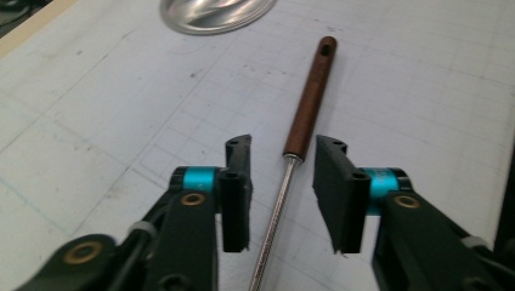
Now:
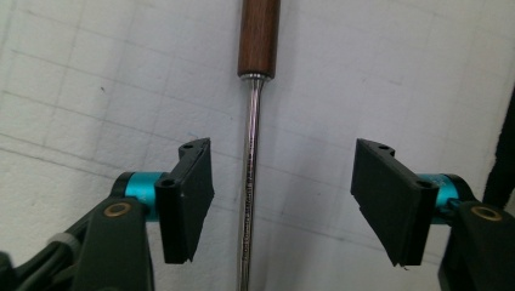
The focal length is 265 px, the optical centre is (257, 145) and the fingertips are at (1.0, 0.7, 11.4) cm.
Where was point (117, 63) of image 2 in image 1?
[215, 140]
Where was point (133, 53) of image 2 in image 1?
[226, 136]
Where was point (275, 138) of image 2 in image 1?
[299, 201]
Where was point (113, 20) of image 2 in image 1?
[222, 119]
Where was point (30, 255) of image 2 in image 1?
[121, 241]
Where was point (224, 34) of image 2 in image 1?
[280, 134]
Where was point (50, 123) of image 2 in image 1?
[169, 164]
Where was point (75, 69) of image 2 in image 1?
[193, 139]
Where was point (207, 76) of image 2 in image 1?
[264, 155]
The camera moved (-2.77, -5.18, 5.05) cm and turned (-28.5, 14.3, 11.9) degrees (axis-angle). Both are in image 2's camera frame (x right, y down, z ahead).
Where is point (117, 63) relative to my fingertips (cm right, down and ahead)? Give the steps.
In image 1: (215, 140)
Lens distortion: small
Corrected for the turn = (215, 140) rotated by (28.5, -14.3, -11.9) degrees = (114, 8)
Parallax in y = 8 - 63 = -55 px
Pixels from centre = 8 - 145 = -137 px
Depth = (focal length * move down - pixels from centre * move ahead) / parallax = (265 * (-5.18) - (-137) * 5.05) / (-55) = (-1372.7 - (-691.85)) / (-55) = -680.85 / (-55) = 12.4 cm
Right of the camera = (x - centre x) * depth / focal length = (117 - 257) * 12.4 / 265 = -6.6 cm
Down from the camera = (y - centre y) * depth / focal length = (63 - 145) * 12.4 / 265 = -3.8 cm
From the fingertips = (right, down, depth) - fingertips = (-6.6, -3.8, 12.4) - (1.0, 0.7, 11.4) = (-7.6, -4.5, 1.0) cm
Is that point where the fingertips would close? no
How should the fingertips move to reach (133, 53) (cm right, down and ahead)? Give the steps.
In image 1: (226, 136)
Lens distortion: small
Corrected for the turn = (226, 136) rotated by (28.5, -14.3, -11.9) degrees = (126, 0)
Parallax in y = 0 - 53 = -53 px
Pixels from centre = 0 - 145 = -145 px
Depth = (focal length * move down - pixels from centre * move ahead) / parallax = (265 * (-5.18) - (-145) * 5.05) / (-53) = (-1372.7 - (-732.25)) / (-53) = -640.45 / (-53) = 12.1 cm
Right of the camera = (x - centre x) * depth / focal length = (133 - 257) * 12.1 / 265 = -5.7 cm
Down from the camera = (y - centre y) * depth / focal length = (53 - 145) * 12.1 / 265 = -4.2 cm
From the fingertips = (right, down, depth) - fingertips = (-5.7, -4.2, 12.1) - (1.0, 0.7, 11.4) = (-6.7, -4.9, 0.7) cm
Is that point where the fingertips would close? no
